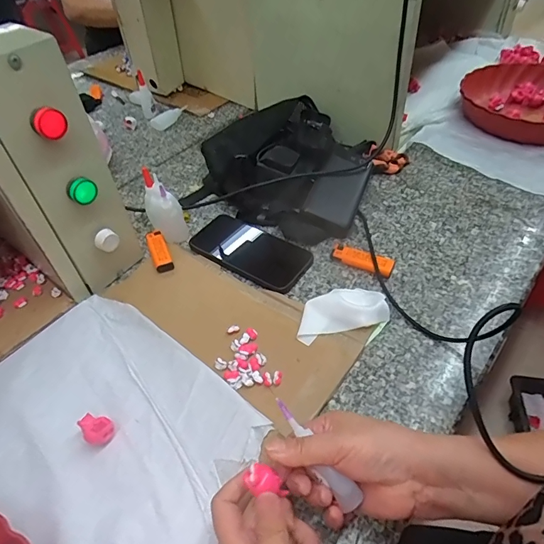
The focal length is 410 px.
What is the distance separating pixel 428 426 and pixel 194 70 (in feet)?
2.865

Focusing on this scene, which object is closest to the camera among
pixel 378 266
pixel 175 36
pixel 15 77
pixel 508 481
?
pixel 508 481

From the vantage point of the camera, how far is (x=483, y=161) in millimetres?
659

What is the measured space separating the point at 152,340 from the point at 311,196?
0.291 meters

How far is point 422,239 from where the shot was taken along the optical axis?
0.560m

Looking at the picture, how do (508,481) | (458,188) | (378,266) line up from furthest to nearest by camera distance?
(458,188) > (378,266) > (508,481)

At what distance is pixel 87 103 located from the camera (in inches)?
35.82

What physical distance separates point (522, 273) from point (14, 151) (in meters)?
0.576

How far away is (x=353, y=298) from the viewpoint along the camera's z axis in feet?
1.535

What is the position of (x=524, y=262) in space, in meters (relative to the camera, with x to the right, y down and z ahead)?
(0.322, -0.012, 0.520)

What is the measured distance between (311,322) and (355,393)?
0.092m

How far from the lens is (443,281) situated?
0.506 meters

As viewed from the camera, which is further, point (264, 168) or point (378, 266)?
point (264, 168)

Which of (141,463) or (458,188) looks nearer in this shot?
(141,463)

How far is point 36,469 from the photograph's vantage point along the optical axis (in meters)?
0.362

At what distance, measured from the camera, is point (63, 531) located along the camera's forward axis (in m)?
0.328

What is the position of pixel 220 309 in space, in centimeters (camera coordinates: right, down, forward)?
(-6.2, 4.5, 49.7)

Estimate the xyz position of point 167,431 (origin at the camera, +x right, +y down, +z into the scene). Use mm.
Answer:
(-97, 149, 381)

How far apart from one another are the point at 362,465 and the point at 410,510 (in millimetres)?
44

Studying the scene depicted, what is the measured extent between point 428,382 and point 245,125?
0.524m

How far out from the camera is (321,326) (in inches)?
18.00

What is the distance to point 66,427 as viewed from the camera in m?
0.391

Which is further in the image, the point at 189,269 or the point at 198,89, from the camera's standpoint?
the point at 198,89
